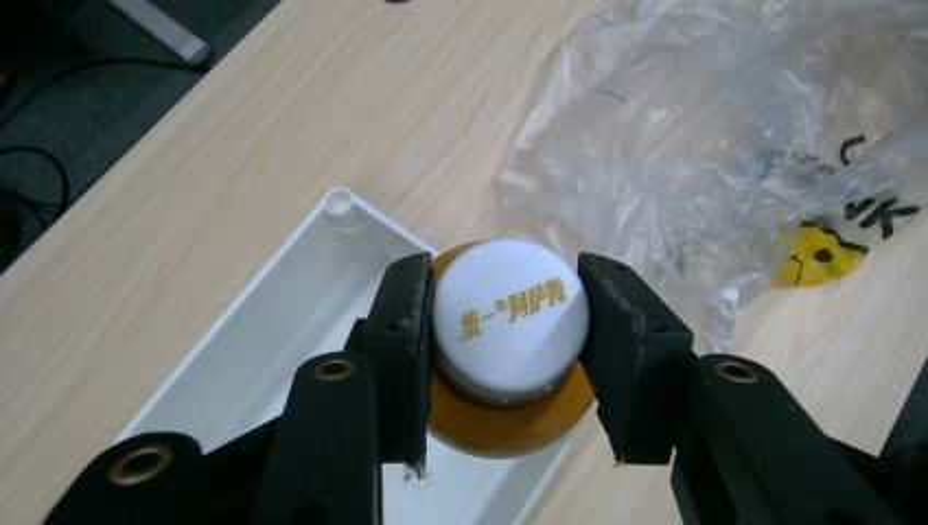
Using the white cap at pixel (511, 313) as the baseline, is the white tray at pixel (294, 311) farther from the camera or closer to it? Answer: farther
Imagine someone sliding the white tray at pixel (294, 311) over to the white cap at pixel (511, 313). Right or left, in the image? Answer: right
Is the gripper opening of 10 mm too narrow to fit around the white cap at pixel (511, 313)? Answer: yep
